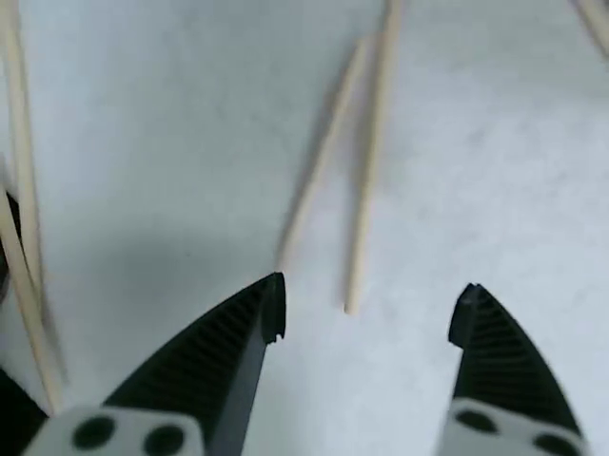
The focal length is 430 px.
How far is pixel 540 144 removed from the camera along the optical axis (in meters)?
0.17

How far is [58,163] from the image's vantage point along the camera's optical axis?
0.548ft

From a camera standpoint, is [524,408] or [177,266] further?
[177,266]

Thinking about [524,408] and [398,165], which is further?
[398,165]

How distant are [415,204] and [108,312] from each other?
13.2cm

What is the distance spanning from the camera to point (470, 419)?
0.244 feet

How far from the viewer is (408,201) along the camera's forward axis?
0.563 ft

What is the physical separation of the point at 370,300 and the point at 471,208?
0.181 ft

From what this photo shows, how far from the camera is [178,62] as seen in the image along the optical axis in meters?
0.16

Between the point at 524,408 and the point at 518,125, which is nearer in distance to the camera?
the point at 524,408

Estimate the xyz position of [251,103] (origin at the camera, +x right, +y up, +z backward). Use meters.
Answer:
(-0.024, 0.048, -0.166)

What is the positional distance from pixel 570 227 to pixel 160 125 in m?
0.17

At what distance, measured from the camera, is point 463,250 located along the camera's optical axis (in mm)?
175

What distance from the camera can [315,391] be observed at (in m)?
0.18

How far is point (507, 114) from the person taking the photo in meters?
0.17

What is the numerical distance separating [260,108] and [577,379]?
17.5 centimetres

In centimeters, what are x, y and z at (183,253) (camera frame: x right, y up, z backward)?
(-5.2, -1.0, -17.3)

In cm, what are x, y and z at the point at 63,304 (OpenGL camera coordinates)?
(-10.1, -3.1, -17.5)

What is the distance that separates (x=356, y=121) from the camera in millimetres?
167

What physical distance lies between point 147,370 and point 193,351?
11 millimetres

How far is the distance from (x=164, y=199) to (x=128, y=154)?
2.1 centimetres
